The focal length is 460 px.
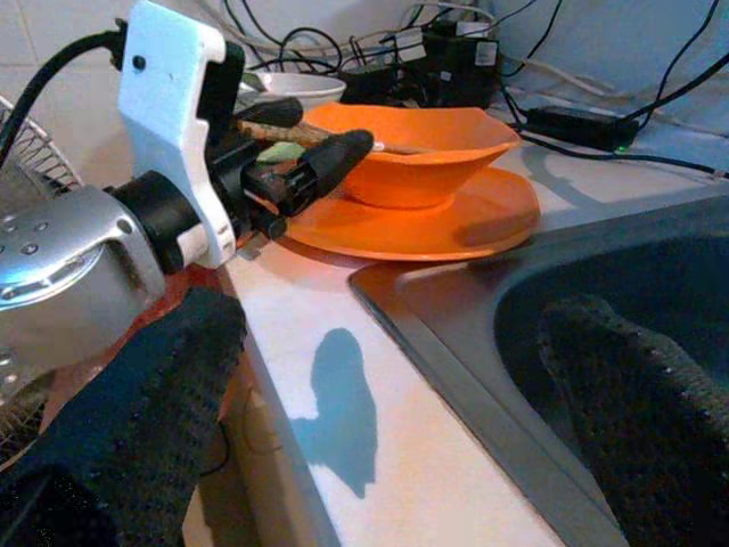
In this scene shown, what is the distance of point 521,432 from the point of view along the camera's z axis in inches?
7.23

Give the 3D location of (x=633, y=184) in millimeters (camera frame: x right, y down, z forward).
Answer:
(269, -85, 458)

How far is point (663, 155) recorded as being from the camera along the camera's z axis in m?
0.526

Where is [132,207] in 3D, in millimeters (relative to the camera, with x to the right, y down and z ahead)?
(-100, -26, 195)

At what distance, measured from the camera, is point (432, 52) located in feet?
2.378

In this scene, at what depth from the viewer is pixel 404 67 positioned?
735 mm

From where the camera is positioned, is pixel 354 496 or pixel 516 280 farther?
pixel 516 280

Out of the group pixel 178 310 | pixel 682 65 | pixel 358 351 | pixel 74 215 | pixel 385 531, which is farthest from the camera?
pixel 682 65

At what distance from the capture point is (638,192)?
44.0 centimetres

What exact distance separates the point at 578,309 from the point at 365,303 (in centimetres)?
17.5

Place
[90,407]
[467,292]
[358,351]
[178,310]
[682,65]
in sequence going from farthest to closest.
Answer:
[682,65]
[467,292]
[358,351]
[178,310]
[90,407]

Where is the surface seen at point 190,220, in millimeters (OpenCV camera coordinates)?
(-79, -22, 207)

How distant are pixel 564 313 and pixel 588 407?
0.74 inches

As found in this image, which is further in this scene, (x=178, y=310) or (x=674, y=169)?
(x=674, y=169)

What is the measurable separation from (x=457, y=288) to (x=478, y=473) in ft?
0.419

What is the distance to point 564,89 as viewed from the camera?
0.641 metres

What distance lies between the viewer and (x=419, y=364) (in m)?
0.218

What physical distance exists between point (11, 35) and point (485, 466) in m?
0.822

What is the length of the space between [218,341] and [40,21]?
0.795m

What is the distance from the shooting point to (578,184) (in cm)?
45.4

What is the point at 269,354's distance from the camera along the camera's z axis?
0.727 feet

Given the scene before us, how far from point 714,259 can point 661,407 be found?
39.0 centimetres

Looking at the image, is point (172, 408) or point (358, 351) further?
point (358, 351)
